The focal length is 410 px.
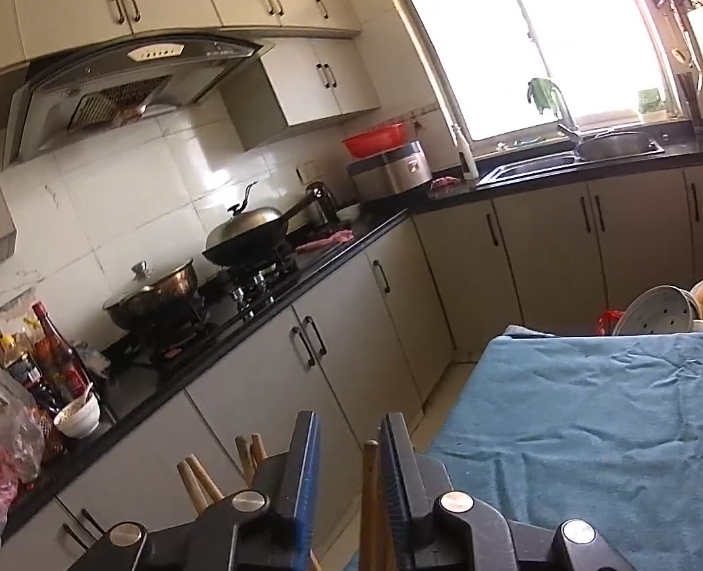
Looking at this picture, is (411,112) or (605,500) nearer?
(605,500)

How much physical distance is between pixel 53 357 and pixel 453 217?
143.2 cm

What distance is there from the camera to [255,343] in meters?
1.006

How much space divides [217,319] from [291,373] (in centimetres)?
26.0

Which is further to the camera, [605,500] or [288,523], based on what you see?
[605,500]

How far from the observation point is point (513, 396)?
0.462 metres

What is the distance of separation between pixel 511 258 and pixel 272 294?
3.005ft

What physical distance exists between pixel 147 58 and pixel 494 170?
4.955ft

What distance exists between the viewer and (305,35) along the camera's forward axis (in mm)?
1629

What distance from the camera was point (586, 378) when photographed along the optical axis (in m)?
0.432

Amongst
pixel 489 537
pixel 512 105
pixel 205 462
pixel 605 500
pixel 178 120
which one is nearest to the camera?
pixel 489 537

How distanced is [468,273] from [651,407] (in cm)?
130.8

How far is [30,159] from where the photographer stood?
3.218ft

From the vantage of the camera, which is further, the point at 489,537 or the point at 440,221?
the point at 440,221

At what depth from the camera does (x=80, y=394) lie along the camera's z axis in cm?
79.1

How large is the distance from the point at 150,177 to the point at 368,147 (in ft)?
3.396

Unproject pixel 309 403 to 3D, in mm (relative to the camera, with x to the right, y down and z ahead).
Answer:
(-122, 337, 1121)

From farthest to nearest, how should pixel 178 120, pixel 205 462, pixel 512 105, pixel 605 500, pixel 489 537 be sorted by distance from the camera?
1. pixel 512 105
2. pixel 178 120
3. pixel 205 462
4. pixel 605 500
5. pixel 489 537

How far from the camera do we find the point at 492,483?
0.353m

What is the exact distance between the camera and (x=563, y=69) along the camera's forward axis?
152.7 cm

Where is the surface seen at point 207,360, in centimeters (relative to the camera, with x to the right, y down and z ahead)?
(-33.8, 17.2, 89.1)

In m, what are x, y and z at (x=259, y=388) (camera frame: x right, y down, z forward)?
(-0.237, 0.264, 0.997)

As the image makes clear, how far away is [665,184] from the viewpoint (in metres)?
1.009
